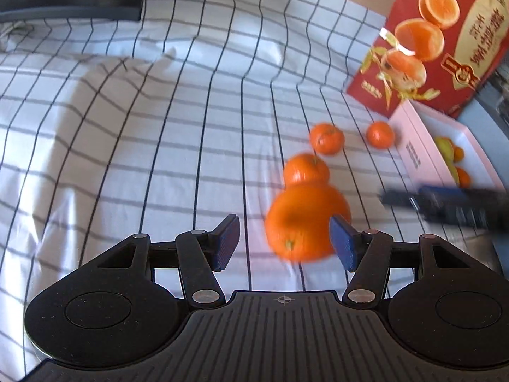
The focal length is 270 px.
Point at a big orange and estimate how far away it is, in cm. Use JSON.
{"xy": [304, 223], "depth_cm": 19.0}
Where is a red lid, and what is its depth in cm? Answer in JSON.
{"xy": [438, 29], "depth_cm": 34.9}
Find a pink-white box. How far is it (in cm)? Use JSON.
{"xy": [417, 149], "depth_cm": 37.1}
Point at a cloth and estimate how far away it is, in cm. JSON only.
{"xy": [141, 135], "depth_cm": 26.2}
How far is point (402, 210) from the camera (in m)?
0.322
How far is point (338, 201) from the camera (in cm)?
21.1
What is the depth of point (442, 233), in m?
0.319
